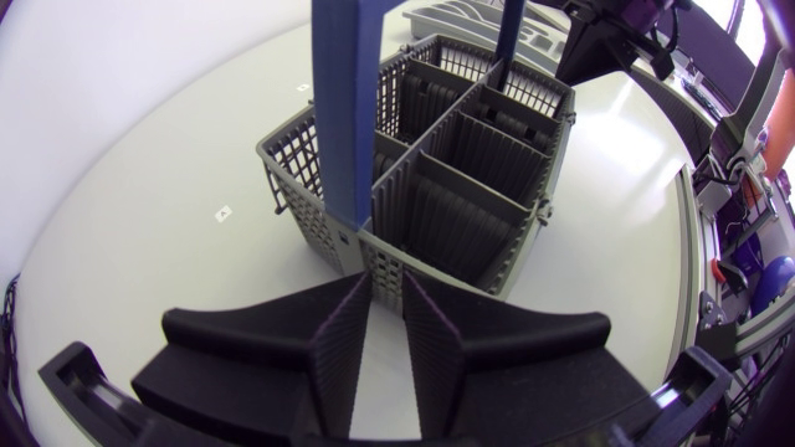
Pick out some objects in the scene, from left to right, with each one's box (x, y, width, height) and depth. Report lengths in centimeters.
gray plastic cutlery basket: [257, 36, 318, 276], 18.4 cm
gray plastic tray: [404, 0, 164, 73], 50.2 cm

